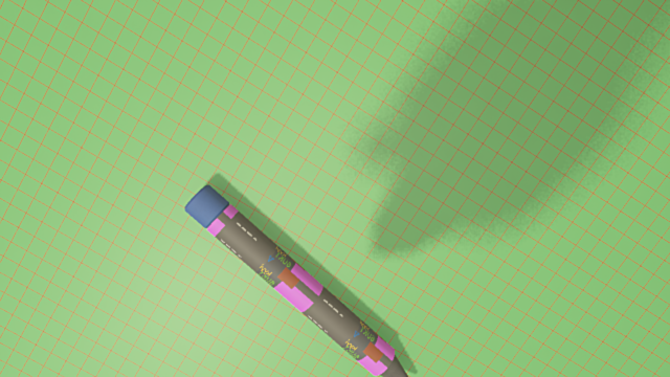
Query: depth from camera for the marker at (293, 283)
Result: ~20.6 cm
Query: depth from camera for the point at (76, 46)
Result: ~20.4 cm
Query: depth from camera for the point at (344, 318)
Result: ~21.1 cm
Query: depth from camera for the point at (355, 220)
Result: ~21.8 cm
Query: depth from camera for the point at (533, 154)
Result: ~21.4 cm
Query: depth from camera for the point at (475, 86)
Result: ~20.8 cm
